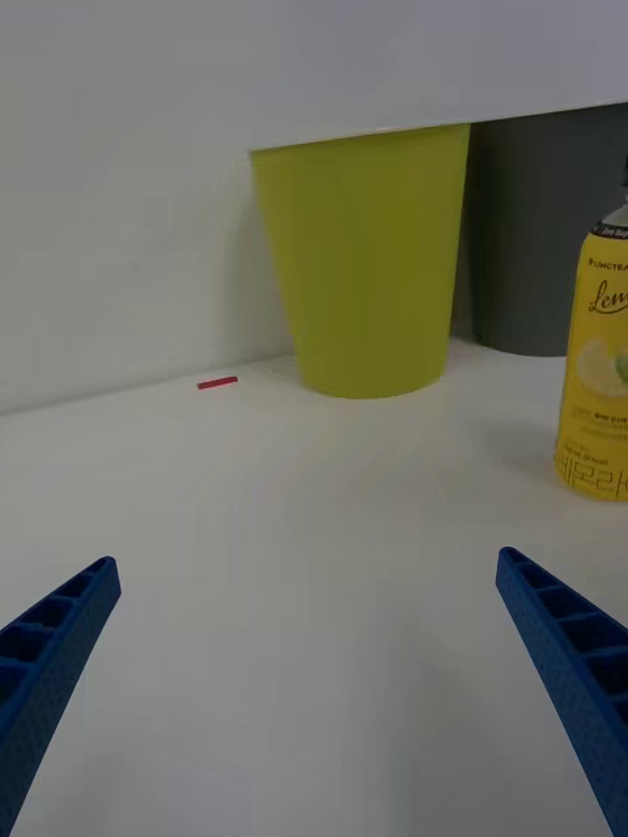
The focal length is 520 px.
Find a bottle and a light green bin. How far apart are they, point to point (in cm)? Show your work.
Bottle: pixel (598, 379), depth ≈ 29.8 cm
Light green bin: pixel (366, 255), depth ≈ 42.8 cm
Difference in the image plane ≈ 16.7 cm
Depth difference = 42.8 − 29.8 = 13.0 cm
Distance = √(difference in the image plane² + depth difference²) = √(16.7² + 13.0²) = 21.2 cm
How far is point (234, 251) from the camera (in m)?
0.559
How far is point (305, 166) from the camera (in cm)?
39.5
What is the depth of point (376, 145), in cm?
37.7
